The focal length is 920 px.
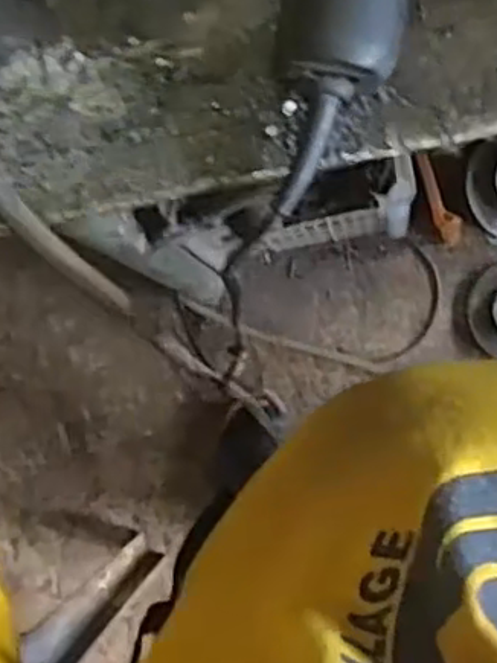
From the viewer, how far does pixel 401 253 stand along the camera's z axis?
132.2cm

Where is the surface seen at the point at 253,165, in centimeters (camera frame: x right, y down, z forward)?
(0.3, -8.2, 44.9)

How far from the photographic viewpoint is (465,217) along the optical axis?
118.4 cm

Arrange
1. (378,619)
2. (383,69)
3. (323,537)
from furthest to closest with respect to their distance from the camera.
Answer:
(383,69)
(323,537)
(378,619)

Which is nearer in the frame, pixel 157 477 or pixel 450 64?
pixel 450 64

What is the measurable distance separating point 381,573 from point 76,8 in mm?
327

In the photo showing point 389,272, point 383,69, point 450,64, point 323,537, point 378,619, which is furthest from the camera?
point 389,272

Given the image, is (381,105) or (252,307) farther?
(252,307)

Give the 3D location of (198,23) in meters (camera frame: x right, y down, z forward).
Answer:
(-0.025, -0.158, 0.463)

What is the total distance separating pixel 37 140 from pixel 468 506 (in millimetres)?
289

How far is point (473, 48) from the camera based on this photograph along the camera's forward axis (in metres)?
0.445

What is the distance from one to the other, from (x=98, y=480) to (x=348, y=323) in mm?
434

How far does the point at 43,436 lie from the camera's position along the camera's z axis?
1.401m

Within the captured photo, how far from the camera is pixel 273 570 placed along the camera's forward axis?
32.7 centimetres

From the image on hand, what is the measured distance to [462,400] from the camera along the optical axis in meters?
0.361

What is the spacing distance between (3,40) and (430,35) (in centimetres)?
22.1

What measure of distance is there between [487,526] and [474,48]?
0.843 ft

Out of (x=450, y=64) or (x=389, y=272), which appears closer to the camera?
(x=450, y=64)

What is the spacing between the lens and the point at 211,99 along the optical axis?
459 mm

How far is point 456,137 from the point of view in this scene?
0.442 metres

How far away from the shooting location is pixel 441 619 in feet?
0.865

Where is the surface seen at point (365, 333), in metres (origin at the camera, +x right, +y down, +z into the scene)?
(0.170, 0.000, 1.341)

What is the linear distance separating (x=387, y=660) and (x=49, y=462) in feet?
3.886
